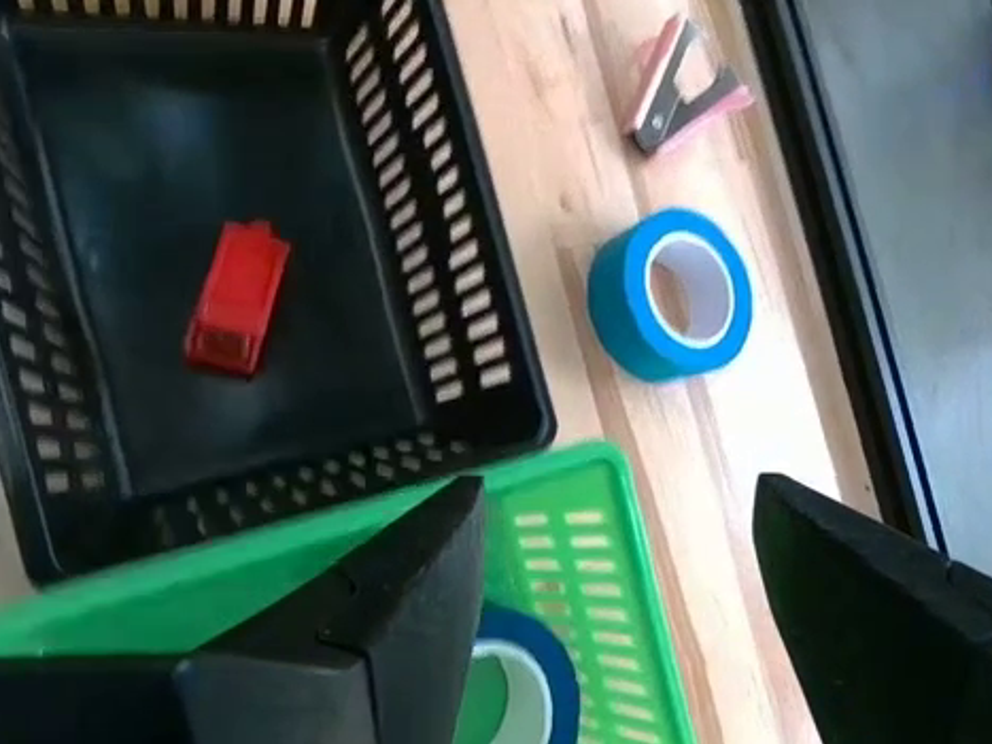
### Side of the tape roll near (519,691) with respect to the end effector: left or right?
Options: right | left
left

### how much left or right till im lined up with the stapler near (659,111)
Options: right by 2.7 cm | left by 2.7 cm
right by 2.7 cm

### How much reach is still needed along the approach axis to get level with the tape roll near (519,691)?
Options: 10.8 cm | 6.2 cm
6.2 cm

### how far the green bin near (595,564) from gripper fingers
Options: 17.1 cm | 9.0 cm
9.0 cm

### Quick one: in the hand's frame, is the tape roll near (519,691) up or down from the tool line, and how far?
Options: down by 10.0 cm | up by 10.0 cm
down by 10.0 cm

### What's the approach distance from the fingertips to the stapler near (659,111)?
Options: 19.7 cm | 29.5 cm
19.7 cm

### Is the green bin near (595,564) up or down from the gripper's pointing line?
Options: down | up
down

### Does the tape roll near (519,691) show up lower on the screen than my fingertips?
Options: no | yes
yes

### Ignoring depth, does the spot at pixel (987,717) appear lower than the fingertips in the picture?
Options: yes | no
yes

